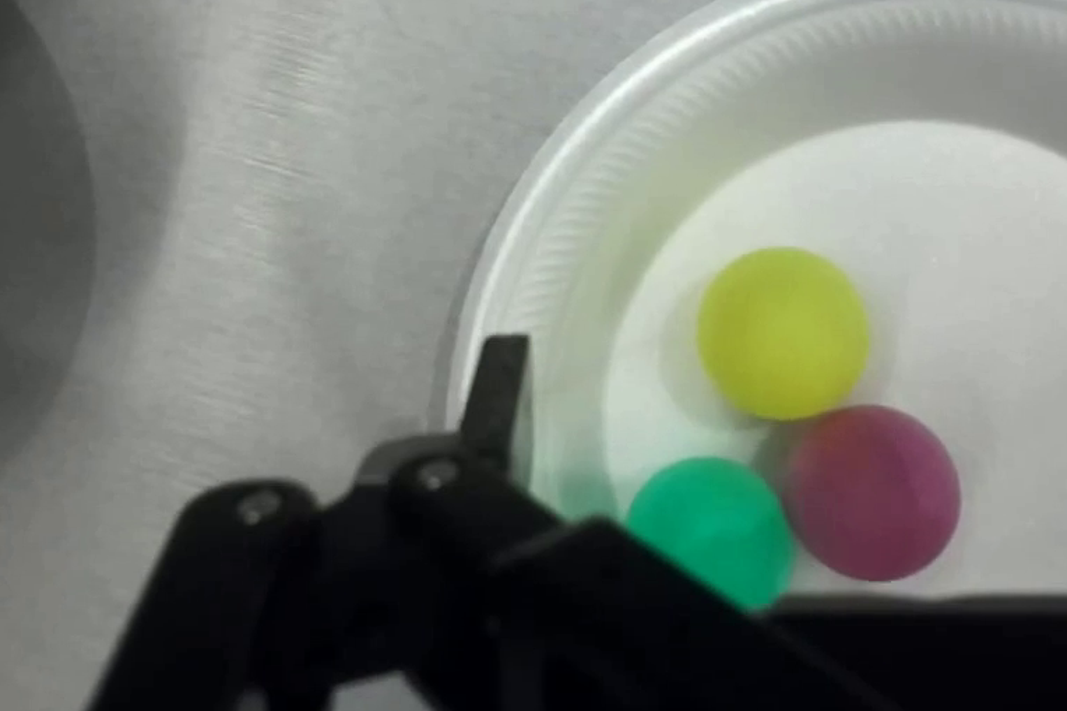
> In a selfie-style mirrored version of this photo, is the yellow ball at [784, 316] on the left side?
yes
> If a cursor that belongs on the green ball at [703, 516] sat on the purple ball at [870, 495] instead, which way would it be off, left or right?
right
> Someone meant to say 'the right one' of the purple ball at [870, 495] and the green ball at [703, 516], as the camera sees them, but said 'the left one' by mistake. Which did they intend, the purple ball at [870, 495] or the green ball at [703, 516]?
the purple ball
